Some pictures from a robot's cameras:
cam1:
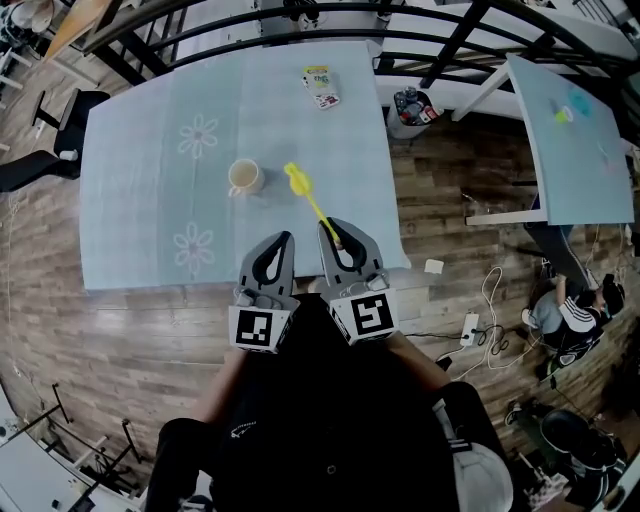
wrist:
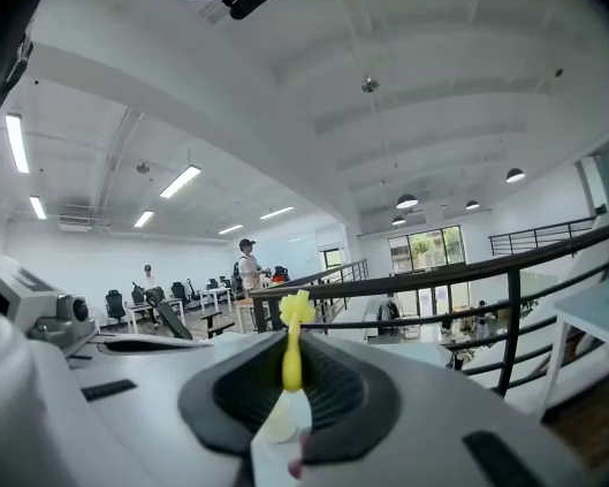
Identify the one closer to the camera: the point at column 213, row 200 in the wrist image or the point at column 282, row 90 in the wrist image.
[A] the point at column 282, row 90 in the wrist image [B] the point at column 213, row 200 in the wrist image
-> [A] the point at column 282, row 90 in the wrist image
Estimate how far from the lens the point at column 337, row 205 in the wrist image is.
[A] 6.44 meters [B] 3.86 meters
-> [B] 3.86 meters
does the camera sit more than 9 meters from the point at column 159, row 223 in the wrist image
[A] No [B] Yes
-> [A] No
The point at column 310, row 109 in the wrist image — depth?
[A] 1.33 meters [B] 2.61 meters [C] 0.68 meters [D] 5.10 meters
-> [B] 2.61 meters
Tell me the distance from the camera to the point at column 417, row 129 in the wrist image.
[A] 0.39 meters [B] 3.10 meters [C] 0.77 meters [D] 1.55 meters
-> [B] 3.10 meters
